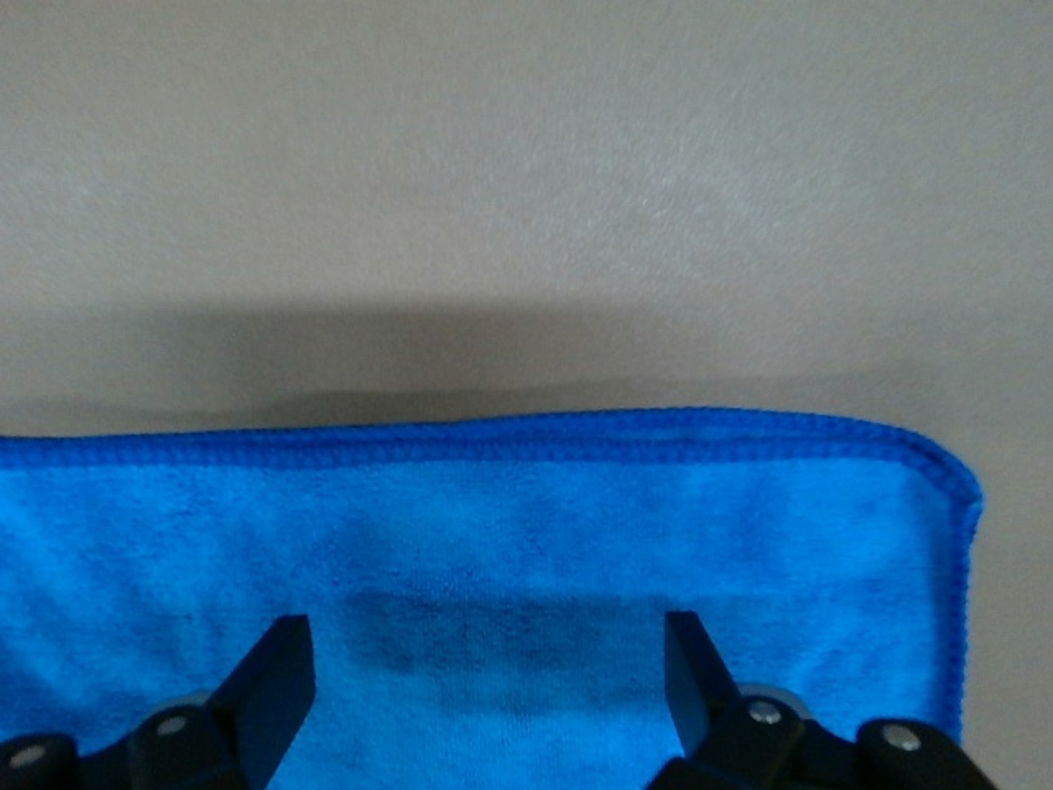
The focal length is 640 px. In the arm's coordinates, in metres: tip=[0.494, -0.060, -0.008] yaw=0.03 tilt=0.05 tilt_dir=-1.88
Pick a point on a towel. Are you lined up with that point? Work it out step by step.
Towel: at (494, 543)
Going straight down, the gripper lands at: (488, 629)
Error right in the image: about 0.003 m
Error up in the image: about 0.027 m
Image right, in the arm's axes = (cos(yaw), sin(yaw)) = (cos(0.03), sin(0.03)) = (1.000, 0.030)
Image up, in the arm's axes = (-sin(yaw), cos(yaw)) = (-0.030, 1.000)
Move = error right * image right + error up * image up = 0.003 * (1.000, 0.030) + 0.027 * (-0.030, 1.000) = (0.002, 0.027) m
Target = tip + move = (0.494, -0.060) + (0.002, 0.027) = (0.496, -0.033) m
Distance to move = sqrt(0.002^2 + 0.027^2) = 0.027 m
Lined up (within 0.02 m)? 0.027 >= 0.02, so no
